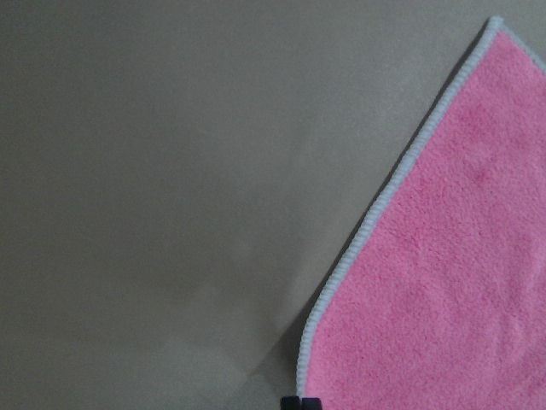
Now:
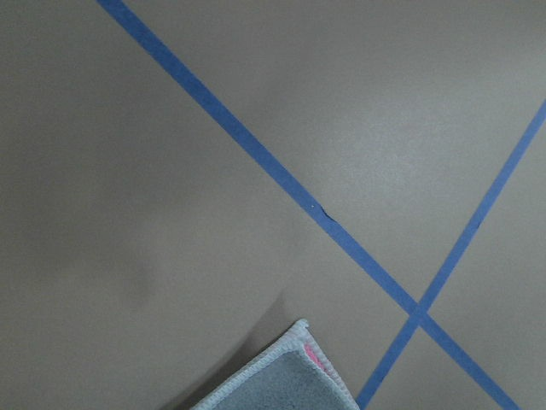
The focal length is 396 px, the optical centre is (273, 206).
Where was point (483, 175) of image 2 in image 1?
out of view
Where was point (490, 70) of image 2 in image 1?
out of view
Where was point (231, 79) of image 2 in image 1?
out of view
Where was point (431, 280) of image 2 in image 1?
out of view
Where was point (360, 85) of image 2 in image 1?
out of view
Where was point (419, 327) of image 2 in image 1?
out of view
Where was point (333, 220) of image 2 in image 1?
out of view
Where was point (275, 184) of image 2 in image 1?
out of view
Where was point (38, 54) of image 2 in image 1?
out of view
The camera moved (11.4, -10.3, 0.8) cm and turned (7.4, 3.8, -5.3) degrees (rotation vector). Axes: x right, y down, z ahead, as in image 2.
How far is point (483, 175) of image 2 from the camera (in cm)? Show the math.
In image 1: out of view, so can't triangulate
Depth: about 29.7 cm
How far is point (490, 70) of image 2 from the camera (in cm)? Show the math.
In image 1: out of view, so can't triangulate
Depth: about 30.4 cm
